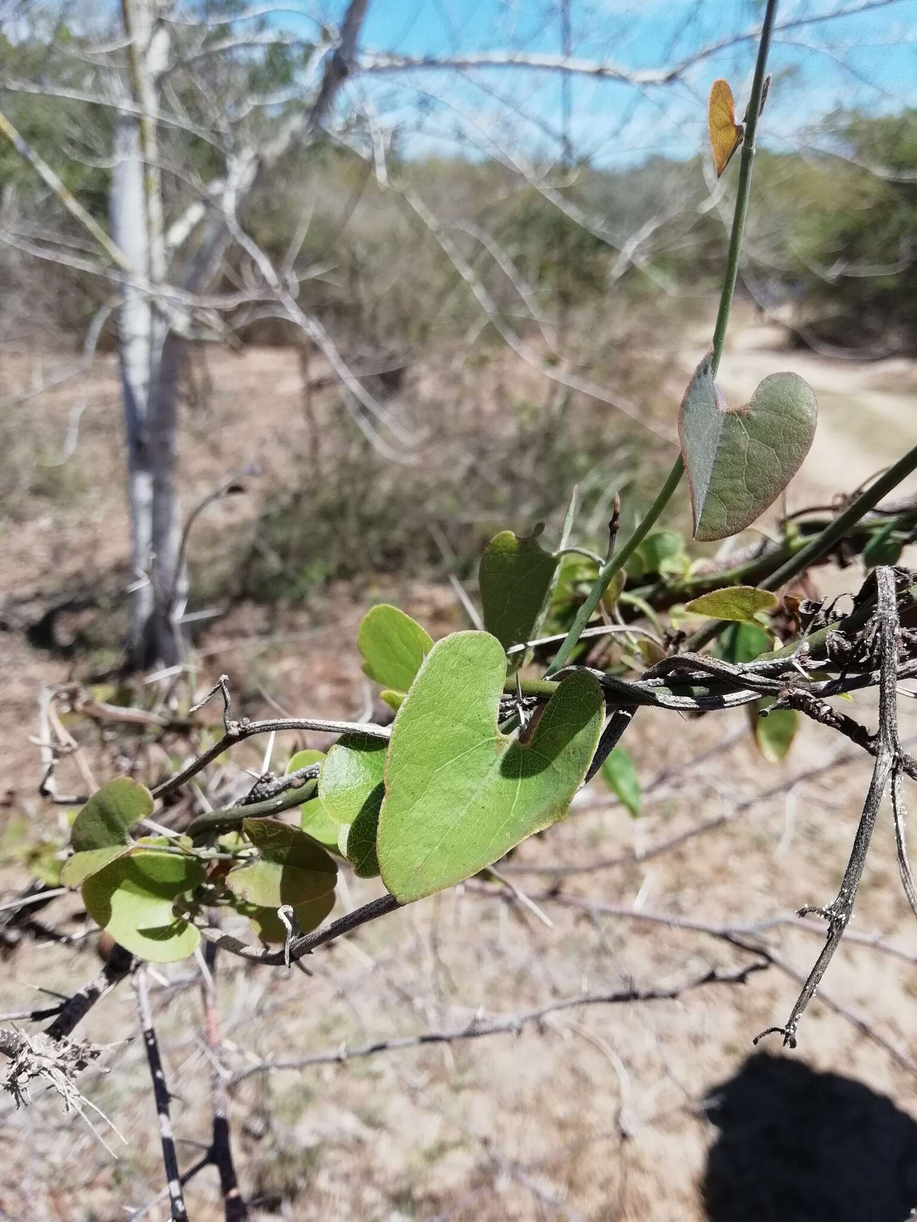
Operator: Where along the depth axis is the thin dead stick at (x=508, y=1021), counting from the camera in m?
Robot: 0.35 metres
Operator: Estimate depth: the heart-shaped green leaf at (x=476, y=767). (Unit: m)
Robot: 0.16 metres
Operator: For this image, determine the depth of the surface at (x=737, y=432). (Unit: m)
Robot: 0.15 metres
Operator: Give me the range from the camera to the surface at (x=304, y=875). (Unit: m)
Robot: 0.20 metres
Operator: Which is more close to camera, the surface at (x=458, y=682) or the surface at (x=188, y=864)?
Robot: the surface at (x=458, y=682)
